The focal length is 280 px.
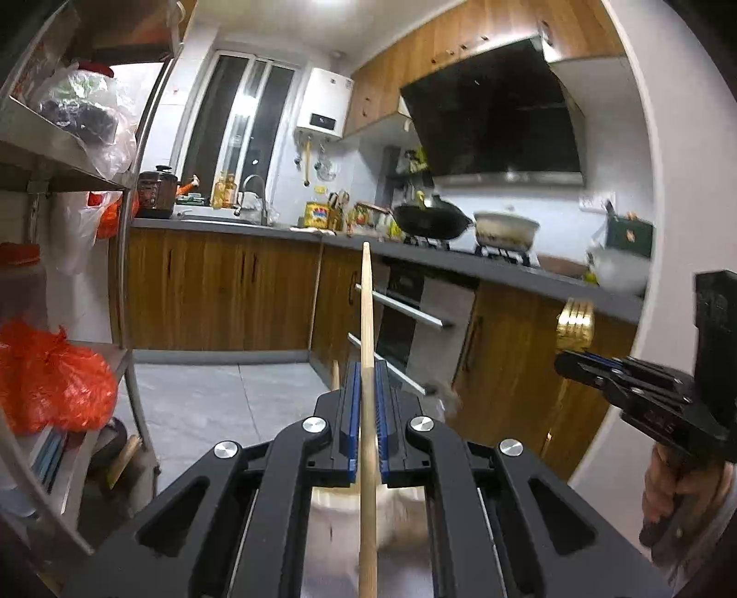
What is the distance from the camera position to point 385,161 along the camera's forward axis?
189.0 cm

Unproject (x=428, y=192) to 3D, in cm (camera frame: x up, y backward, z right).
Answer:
(67.7, -163.3, 38.8)

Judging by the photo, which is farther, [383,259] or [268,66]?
[268,66]

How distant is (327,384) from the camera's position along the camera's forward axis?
1.480 metres

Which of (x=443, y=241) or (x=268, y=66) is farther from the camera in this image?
(x=268, y=66)

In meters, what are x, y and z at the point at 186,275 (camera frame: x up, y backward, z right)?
(0.131, -1.230, -0.904)

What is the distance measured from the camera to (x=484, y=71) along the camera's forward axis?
0.810 meters

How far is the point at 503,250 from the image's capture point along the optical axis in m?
0.859

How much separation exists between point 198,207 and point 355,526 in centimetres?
202.9

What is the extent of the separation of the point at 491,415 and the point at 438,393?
0.641 ft

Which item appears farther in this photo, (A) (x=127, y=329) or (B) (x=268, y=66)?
(B) (x=268, y=66)

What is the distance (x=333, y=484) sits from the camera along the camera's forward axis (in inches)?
2.66

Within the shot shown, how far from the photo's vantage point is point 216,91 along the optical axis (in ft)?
4.897

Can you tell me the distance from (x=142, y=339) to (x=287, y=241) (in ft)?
3.243

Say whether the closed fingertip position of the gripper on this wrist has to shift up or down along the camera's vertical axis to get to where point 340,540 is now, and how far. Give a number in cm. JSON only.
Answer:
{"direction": "down", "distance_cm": 12.8}

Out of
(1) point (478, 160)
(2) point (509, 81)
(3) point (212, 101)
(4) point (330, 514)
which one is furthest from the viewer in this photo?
(3) point (212, 101)

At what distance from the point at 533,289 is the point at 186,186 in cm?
209.3

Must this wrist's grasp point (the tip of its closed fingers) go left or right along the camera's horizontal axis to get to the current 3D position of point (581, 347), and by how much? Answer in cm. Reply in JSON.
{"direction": "right", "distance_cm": 15.8}

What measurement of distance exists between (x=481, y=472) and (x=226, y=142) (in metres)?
2.293

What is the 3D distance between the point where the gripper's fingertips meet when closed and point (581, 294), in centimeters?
50.3

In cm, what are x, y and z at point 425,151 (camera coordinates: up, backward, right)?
(84.2, -140.9, 34.0)

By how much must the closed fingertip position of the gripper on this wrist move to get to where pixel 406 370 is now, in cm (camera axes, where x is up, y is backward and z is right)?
(-19.5, -78.2, 13.6)

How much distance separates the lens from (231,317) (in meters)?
1.405

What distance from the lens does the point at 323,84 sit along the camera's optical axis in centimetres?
161.8

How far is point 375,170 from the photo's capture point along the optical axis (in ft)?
6.297

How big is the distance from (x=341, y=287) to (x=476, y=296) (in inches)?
30.39

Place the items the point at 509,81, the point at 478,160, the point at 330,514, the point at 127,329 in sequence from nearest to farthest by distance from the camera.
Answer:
the point at 330,514
the point at 127,329
the point at 509,81
the point at 478,160
